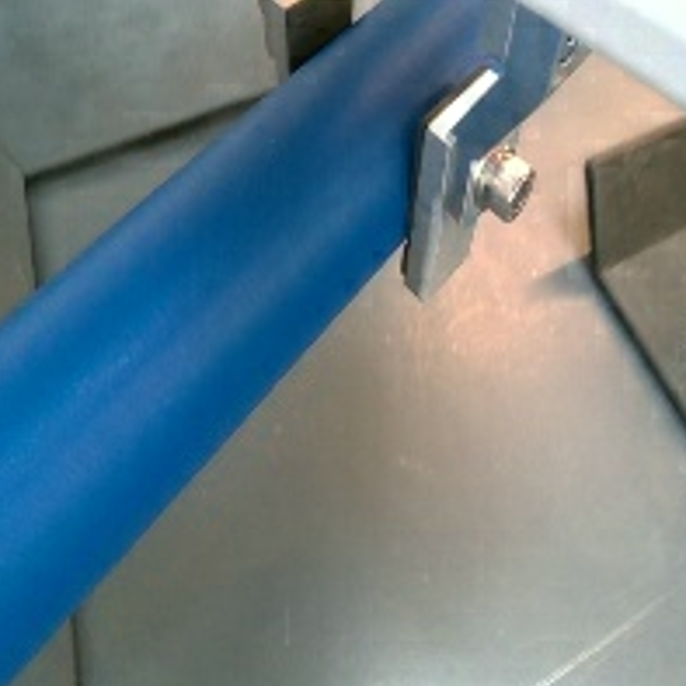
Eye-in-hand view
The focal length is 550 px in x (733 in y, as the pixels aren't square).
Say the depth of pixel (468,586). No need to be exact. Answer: 21 cm
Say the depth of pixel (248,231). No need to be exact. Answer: 11 cm
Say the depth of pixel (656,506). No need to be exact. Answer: 22 cm
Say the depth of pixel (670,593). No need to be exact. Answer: 21 cm
